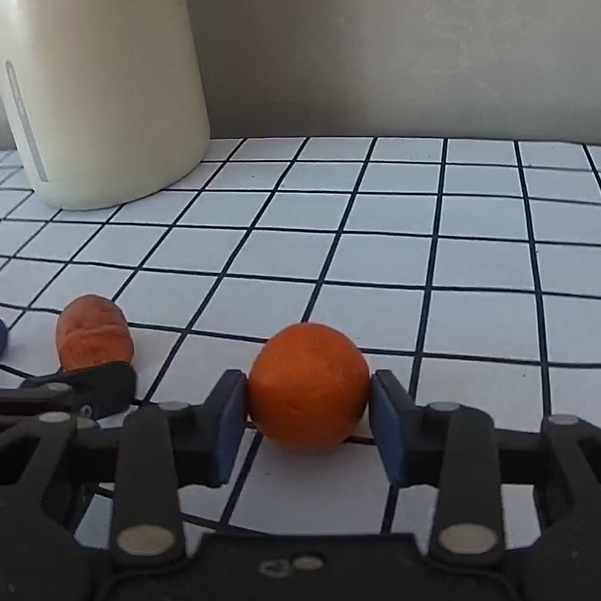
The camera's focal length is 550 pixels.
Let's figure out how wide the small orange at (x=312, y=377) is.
31 millimeters.
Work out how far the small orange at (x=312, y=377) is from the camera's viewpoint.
134 millimeters.
